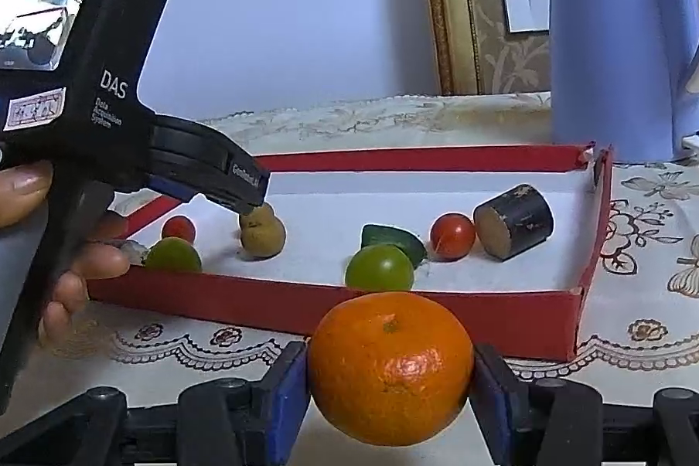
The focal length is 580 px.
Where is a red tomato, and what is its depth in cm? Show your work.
Location: (452, 234)
Edges: (452, 213), (452, 261)
Size in pixels = 261 - 213 = 48 px
True size: about 2.7 cm
Depth = focal length * true size / size in pixels = 580 * 2.7 / 48 = 32.6 cm
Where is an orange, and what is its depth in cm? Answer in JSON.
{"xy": [390, 367], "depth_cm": 11.4}
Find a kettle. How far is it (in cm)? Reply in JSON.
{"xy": [640, 19], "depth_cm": 40.2}
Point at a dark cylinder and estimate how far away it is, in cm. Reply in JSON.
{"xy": [513, 222], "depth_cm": 31.0}
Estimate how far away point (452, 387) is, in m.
0.118
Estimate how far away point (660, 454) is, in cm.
7.4
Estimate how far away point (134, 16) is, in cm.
19.3
